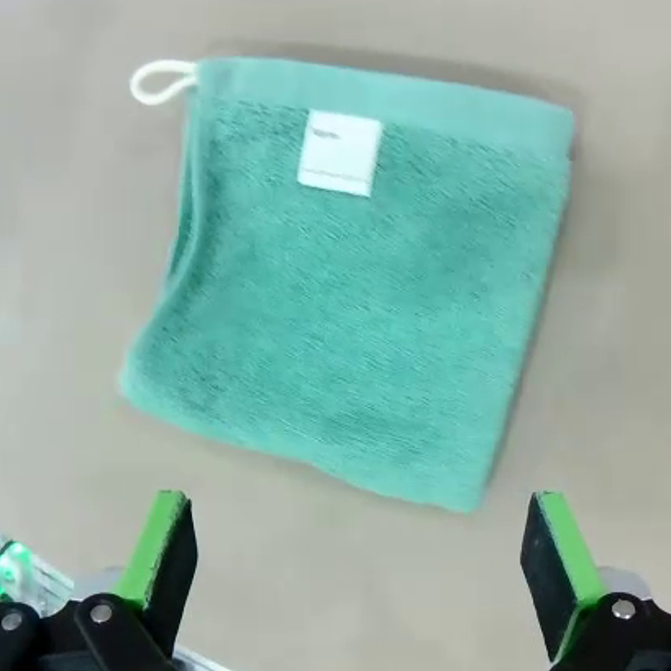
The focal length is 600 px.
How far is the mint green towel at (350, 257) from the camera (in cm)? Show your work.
Real size ≈ 17.0 cm
Edge pixels: (303, 460), (394, 76)
Size in the image = √((394 - 303)² + (460 - 76)²) = 395 px
Distance = focal length · real size / size in the image = 600 · 17.0 / 395 = 25.8 cm
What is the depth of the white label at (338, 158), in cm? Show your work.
Real size ≈ 3.1 cm
Edge pixels: (333, 189), (346, 114)
Size in the image = √((346 - 333)² + (189 - 114)²) = 76 px
Distance = focal length · real size / size in the image = 600 · 3.1 / 76 = 24.5 cm
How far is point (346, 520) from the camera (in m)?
0.292
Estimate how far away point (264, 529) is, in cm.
31.1
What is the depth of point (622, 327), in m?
0.232
